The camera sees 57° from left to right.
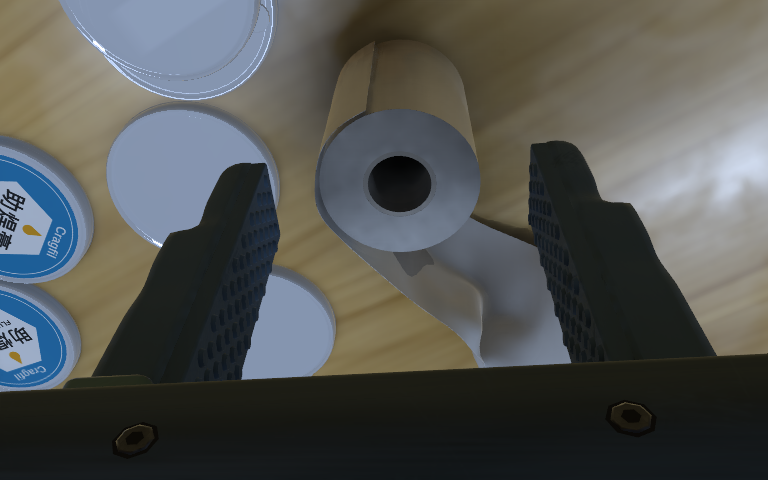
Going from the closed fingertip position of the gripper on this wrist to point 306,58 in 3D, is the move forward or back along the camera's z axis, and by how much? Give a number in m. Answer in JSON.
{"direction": "forward", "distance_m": 0.040}

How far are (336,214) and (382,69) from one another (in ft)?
0.132

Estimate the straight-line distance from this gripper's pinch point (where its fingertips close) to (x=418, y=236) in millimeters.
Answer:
15

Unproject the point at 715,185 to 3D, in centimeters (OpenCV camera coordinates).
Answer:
(10.5, -1.7, 22.2)

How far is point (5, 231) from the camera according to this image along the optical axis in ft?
0.760

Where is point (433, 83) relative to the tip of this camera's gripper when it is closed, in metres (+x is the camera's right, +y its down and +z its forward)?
(0.009, -0.027, 0.011)

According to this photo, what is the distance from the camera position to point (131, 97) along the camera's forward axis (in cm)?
21.1

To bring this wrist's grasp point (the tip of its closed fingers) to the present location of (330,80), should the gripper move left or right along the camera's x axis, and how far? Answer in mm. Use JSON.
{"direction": "left", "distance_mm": 20}

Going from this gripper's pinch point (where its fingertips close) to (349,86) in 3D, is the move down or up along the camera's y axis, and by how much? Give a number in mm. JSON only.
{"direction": "up", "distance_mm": 27}

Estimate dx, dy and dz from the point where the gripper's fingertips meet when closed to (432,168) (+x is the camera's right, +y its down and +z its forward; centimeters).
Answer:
(0.8, -0.5, 0.0)

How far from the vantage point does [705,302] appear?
24.6 centimetres

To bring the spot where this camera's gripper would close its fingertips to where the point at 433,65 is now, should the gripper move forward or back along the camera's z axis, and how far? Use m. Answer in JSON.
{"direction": "forward", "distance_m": 0.023}

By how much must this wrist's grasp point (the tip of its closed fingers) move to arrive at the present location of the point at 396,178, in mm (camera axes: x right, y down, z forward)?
(0, -5, 21)

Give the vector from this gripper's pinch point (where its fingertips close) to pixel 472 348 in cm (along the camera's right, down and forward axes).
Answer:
(2.1, 4.2, 3.2)

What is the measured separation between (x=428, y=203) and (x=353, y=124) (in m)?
0.027

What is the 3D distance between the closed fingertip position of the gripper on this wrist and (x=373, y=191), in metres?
0.010

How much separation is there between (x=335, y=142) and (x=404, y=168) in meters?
0.034

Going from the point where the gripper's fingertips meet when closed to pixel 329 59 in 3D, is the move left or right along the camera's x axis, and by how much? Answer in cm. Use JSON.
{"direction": "left", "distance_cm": 2.0}

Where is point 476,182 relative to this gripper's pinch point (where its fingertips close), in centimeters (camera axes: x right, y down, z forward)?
(1.8, -0.2, 0.2)

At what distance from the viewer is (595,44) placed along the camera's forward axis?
7.83 inches
